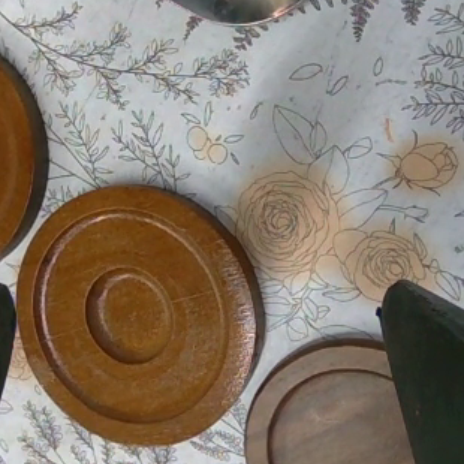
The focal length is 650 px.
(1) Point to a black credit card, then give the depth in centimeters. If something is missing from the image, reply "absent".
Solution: absent
